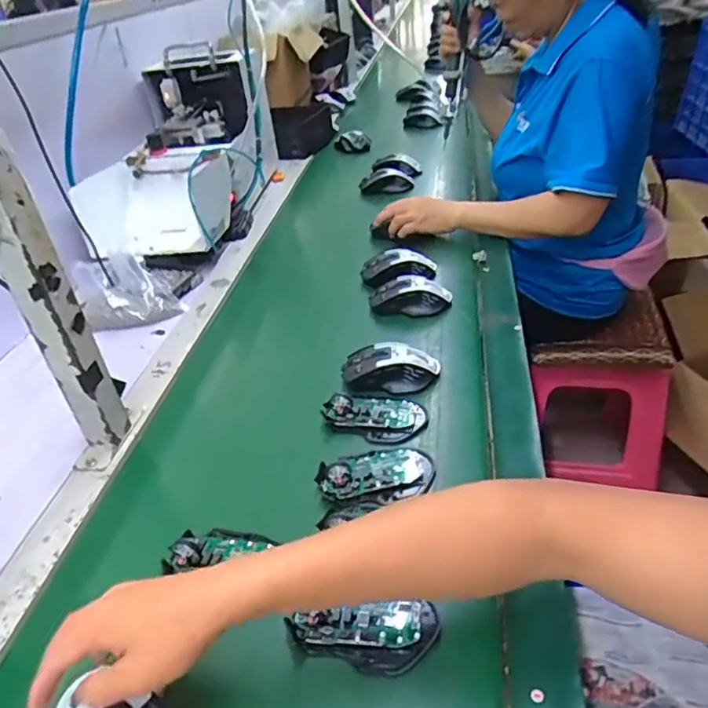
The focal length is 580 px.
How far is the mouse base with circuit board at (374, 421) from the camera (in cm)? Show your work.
Endpoints: (321, 413), (427, 424)
True size ≈ 12.1 cm
Apparent size = √((427 - 321)² + (424 - 413)²) = 107 px
Distance = focal length · true size / apparent size = 580 · 12.1 / 107 = 65.6 cm
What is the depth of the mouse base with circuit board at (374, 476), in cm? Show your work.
Endpoints: (316, 484), (434, 472)
True size ≈ 11.9 cm
Apparent size = √((434 - 316)² + (484 - 472)²) = 119 px
Distance = focal length · true size / apparent size = 580 · 11.9 / 119 = 58.0 cm
